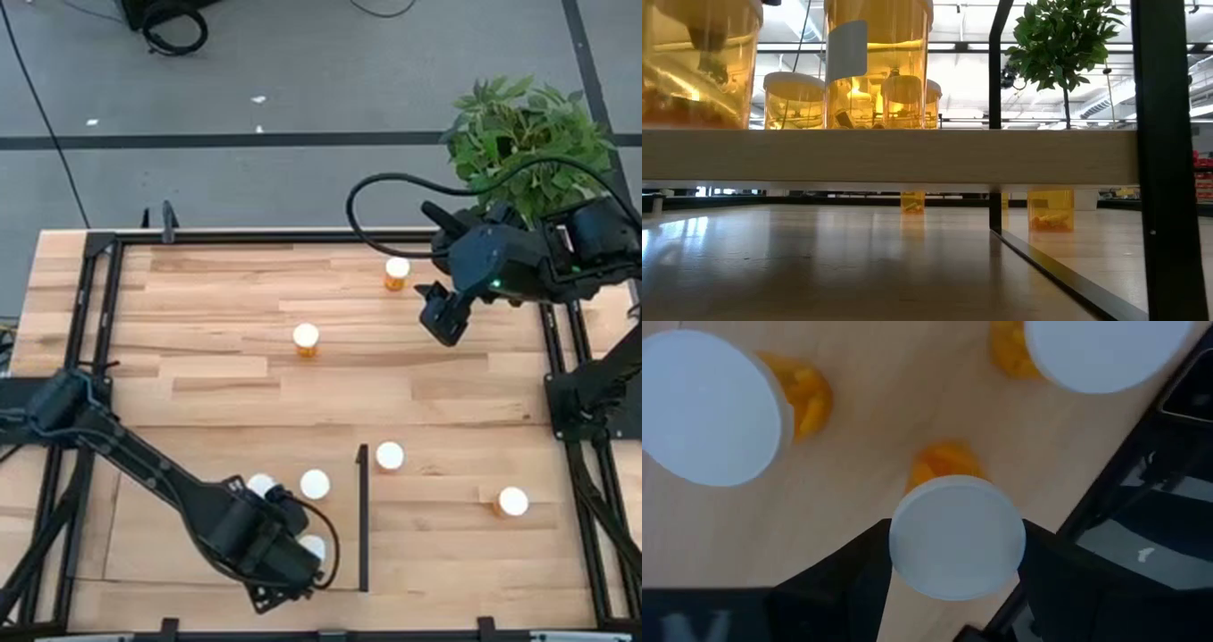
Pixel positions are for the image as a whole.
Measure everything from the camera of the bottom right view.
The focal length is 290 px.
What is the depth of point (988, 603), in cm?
25.6
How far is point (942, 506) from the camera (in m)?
0.09
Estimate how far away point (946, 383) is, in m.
0.15
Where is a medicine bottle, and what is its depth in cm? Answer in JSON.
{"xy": [956, 535], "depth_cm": 9.2}
